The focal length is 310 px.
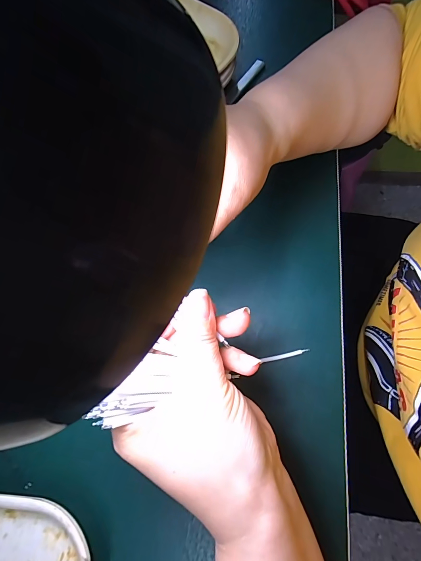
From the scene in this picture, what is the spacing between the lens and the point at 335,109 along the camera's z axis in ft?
0.651

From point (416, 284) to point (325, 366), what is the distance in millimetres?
86

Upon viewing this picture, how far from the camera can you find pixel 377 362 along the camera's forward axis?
296mm

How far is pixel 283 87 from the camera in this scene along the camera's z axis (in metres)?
0.179

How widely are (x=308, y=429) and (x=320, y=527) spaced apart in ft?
0.189

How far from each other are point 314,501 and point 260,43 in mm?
424

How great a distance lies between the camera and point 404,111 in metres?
0.225

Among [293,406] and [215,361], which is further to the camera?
[293,406]

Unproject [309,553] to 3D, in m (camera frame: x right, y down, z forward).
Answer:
(0.050, 0.135, 0.153)

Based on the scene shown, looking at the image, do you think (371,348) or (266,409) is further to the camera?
(371,348)

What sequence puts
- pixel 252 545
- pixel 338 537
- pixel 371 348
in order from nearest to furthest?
pixel 252 545
pixel 338 537
pixel 371 348

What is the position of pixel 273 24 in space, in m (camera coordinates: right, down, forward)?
(0.072, -0.283, 0.325)

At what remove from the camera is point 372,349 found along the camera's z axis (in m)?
0.307

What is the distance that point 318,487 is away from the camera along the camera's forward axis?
210 mm

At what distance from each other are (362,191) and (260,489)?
1.163 metres

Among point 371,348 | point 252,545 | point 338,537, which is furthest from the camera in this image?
point 371,348

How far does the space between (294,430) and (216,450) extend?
111mm

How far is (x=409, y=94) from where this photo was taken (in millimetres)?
215

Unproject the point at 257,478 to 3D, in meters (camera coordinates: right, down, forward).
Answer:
(0.021, 0.085, 0.133)

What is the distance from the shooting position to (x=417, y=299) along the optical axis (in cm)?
19.8

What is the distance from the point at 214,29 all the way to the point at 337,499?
408 mm

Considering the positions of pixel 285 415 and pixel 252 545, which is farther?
pixel 285 415

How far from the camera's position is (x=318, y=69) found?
0.635 feet
